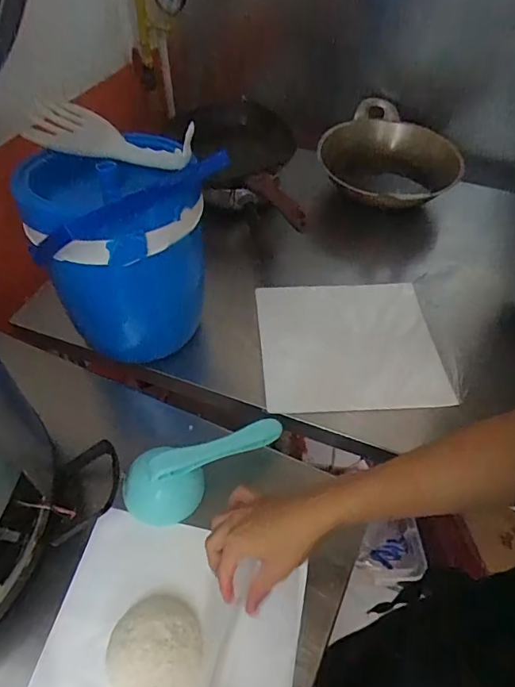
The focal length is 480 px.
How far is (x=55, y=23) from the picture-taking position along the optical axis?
135.0 centimetres

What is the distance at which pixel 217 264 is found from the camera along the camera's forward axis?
888 mm

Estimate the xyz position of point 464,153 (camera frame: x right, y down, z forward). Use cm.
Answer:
(48.4, -44.3, 114.8)

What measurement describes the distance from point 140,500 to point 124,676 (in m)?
0.18

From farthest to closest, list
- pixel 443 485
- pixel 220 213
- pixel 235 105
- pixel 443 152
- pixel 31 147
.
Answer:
pixel 235 105 > pixel 443 152 > pixel 220 213 > pixel 31 147 > pixel 443 485

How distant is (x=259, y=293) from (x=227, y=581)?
0.50 metres

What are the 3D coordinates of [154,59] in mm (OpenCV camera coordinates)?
(-274, -752, 1292)

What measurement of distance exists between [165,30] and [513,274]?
101.4 centimetres

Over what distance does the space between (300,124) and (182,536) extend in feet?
3.57

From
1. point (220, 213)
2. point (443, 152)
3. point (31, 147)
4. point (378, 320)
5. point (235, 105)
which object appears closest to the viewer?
point (31, 147)

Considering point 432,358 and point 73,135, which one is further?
point 432,358

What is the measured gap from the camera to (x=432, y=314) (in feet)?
2.60

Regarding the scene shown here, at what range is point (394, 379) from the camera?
2.331 ft

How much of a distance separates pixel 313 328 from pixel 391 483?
0.39 m

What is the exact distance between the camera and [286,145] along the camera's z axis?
1411 millimetres

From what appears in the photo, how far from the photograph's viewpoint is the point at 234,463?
63.3 centimetres

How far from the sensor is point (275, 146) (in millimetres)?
1418

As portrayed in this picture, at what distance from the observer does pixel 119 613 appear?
0.51 metres

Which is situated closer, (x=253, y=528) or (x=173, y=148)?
(x=253, y=528)

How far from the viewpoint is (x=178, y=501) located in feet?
1.89

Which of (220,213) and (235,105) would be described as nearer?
(220,213)

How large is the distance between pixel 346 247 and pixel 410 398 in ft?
1.63

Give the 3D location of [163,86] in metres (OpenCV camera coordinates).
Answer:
(-0.265, -0.724, 1.376)
